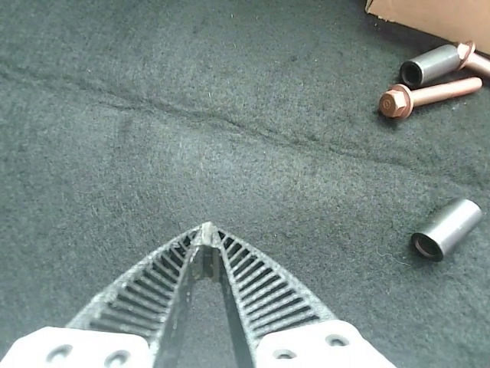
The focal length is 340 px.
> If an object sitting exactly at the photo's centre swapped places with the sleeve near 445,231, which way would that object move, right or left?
right
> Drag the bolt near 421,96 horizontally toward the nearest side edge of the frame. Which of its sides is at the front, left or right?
right
